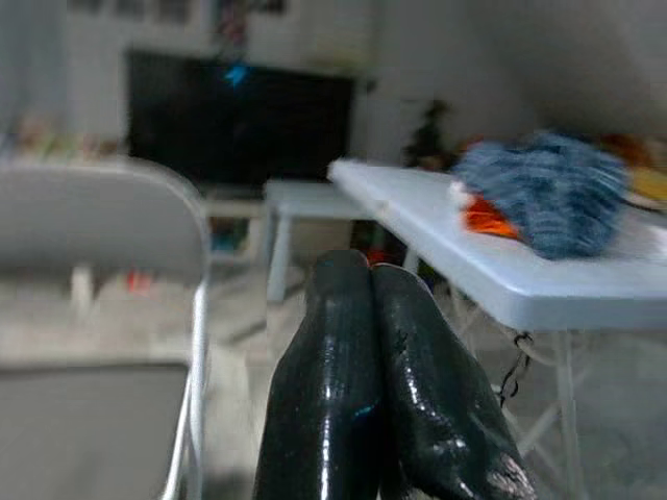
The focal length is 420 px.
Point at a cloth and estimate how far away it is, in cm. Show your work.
Pixel: (559, 190)
Opposite edges: (515, 148), (612, 238)
Apparent size = sqrt((612 - 515)^2 + (238 - 148)^2) = 132 px
Actual size ≈ 19.2 cm
Distance from the camera = focal length * actual size / apparent size = 420 * 19.2 / 132 = 61.1 cm
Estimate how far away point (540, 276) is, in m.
0.510
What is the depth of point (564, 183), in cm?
57.6
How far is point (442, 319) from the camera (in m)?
0.072
